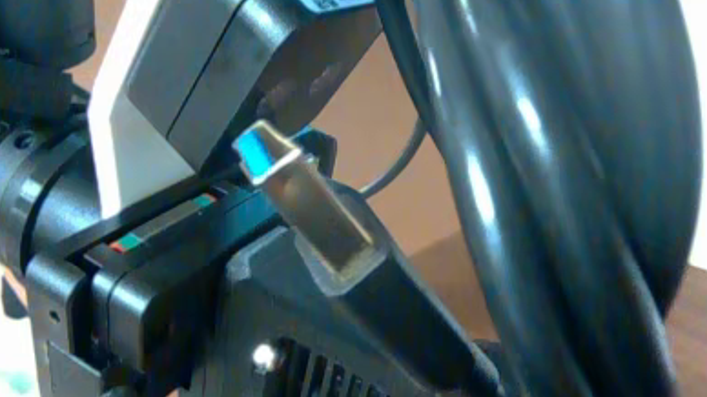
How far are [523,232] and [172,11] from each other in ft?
0.251

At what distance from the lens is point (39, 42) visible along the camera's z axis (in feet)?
0.522

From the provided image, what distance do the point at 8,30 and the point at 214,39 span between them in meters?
0.080

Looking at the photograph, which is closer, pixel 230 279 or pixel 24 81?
pixel 230 279

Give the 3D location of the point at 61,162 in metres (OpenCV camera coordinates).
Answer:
(-0.075, -0.009, 0.156)

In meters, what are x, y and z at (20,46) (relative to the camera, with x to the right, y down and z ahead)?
(-0.086, -0.039, 0.157)

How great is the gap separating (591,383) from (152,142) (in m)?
0.106

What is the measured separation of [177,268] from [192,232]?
13 millimetres

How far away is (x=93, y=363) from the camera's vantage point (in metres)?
0.122

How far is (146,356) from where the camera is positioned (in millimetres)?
119

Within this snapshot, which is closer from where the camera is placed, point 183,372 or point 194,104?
point 194,104

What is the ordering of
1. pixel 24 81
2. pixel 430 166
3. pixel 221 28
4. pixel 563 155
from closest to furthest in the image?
pixel 563 155, pixel 221 28, pixel 24 81, pixel 430 166

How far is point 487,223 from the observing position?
2.37 inches

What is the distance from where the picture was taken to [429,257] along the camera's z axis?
1.076 m

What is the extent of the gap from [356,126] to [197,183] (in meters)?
0.909

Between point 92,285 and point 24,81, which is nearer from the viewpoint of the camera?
point 92,285

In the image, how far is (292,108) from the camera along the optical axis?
0.421ft

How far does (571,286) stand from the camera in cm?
6.0

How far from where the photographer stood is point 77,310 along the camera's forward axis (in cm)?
11.7

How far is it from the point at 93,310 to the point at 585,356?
9.5 cm

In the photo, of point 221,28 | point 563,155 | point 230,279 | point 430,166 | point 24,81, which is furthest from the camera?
point 430,166

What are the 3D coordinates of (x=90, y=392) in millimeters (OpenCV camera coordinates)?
(-54, 40, 124)

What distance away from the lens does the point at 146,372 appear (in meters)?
0.123
